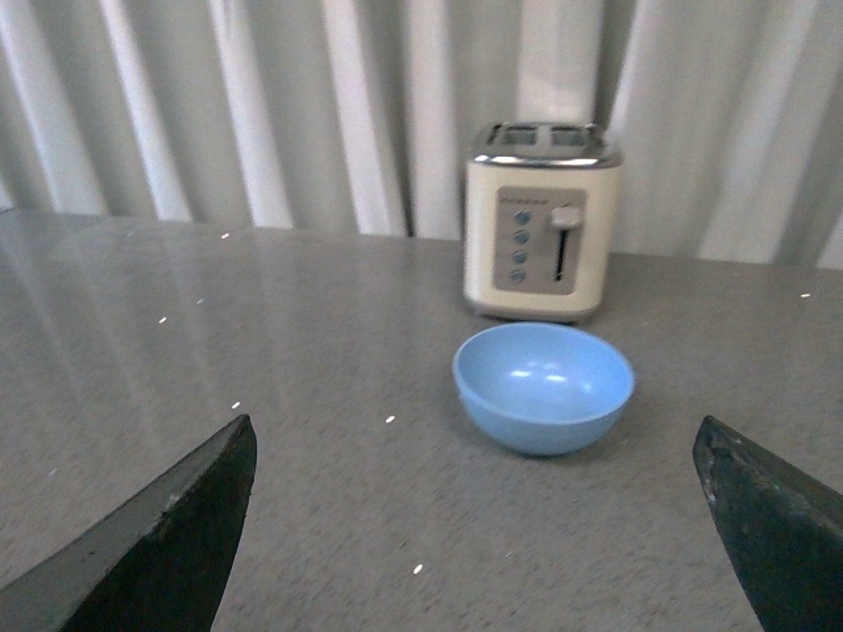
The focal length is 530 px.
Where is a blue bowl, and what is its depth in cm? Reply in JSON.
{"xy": [545, 389], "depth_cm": 45.9}
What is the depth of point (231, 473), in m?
0.087
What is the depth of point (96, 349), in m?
0.562
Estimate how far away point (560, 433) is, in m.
0.356
